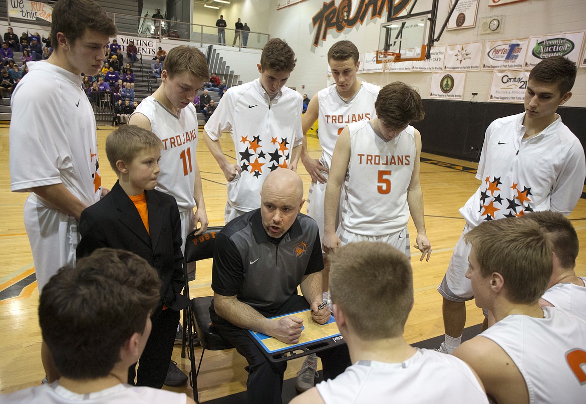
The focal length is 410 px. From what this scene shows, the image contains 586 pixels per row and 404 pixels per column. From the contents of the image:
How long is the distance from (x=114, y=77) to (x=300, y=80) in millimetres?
9225

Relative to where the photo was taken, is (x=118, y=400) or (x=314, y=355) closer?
(x=118, y=400)

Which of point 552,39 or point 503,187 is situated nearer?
point 503,187

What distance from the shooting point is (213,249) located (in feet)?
9.35

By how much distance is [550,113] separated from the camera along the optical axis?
2.71 m

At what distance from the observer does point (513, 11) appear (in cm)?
1170

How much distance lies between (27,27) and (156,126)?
2101cm

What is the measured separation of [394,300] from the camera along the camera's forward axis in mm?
1249

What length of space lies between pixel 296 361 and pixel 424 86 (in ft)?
44.0

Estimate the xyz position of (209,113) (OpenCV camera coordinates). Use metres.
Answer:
(-3.52, -3.73, 17.44)

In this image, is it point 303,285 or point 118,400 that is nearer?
point 118,400

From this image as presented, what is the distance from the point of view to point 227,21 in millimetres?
28891

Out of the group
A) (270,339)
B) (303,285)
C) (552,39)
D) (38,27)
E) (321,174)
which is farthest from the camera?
(38,27)

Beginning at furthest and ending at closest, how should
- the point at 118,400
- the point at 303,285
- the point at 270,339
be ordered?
the point at 303,285 > the point at 270,339 > the point at 118,400

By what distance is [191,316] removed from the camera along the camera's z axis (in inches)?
107

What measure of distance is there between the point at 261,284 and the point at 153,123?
1.22 m

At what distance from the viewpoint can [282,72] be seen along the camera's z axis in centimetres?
313

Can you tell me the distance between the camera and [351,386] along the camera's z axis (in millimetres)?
1143

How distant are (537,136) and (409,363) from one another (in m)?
2.20

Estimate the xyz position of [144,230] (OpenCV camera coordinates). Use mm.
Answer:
(-782, 149, 2178)

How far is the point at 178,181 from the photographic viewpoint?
2758 millimetres

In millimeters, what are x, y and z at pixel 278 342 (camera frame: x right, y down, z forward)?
(-69, 674, 1990)

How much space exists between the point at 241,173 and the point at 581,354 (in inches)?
99.6
